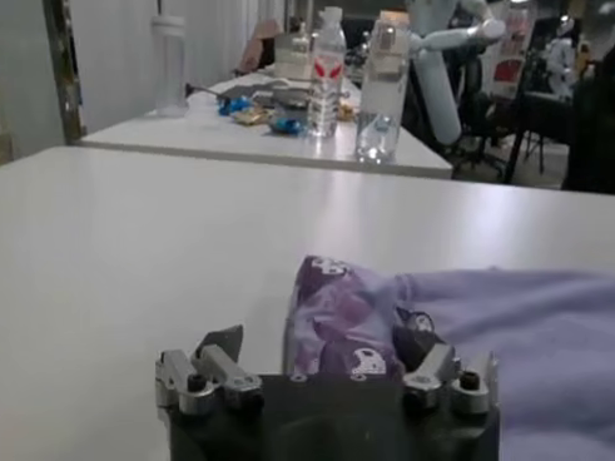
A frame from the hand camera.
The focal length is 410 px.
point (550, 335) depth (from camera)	24.5 cm
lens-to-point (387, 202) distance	47.7 cm
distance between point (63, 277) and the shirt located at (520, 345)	29.3 cm
